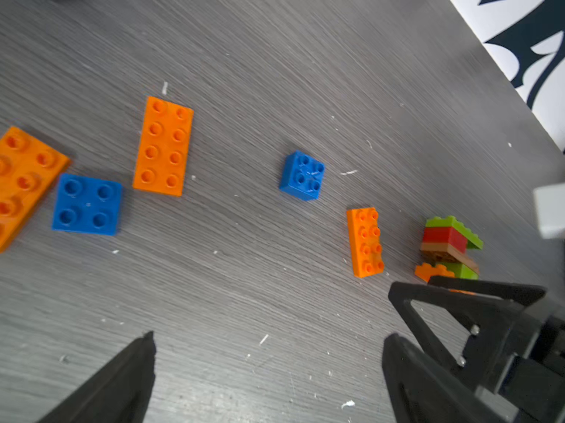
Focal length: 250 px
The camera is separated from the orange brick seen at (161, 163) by 177 mm.
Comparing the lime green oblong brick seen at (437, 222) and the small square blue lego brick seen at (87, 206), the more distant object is the lime green oblong brick.
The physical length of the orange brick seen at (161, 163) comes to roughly 63 mm.
